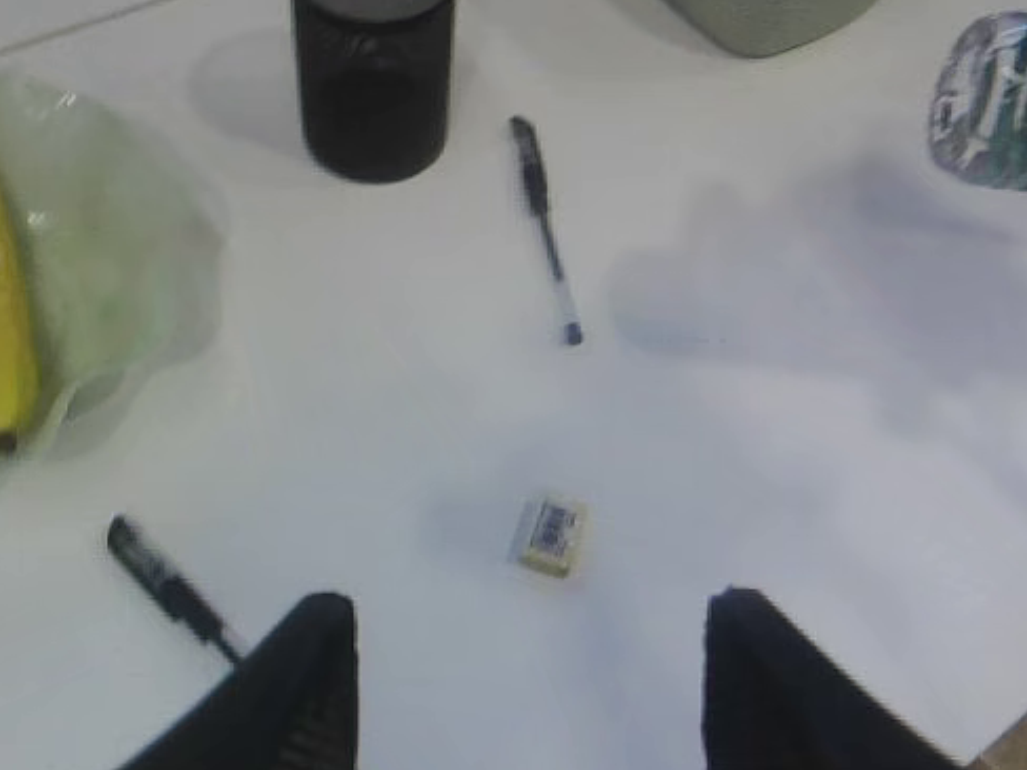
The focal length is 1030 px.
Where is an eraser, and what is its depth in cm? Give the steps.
Location: (550, 533)
Endpoints: (537, 570), (560, 500)
Size in pixels = √((560 − 537)² + (570 − 500)²) = 74 px
Real size ≈ 3.3 cm
Depth = focal length × real size / size in pixels = 1030 × 3.3 / 74 = 45.9 cm
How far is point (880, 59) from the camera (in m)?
0.645
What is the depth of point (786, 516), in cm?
47.9
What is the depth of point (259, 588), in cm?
43.9
